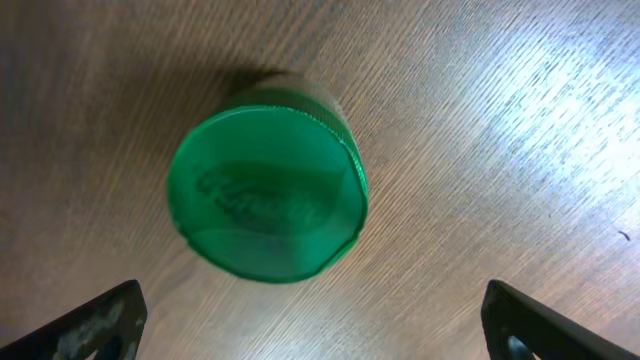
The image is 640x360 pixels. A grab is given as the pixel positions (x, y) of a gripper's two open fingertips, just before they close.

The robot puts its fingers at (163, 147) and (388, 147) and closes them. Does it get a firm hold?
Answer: Yes

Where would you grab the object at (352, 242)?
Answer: [[169, 138], [378, 195]]

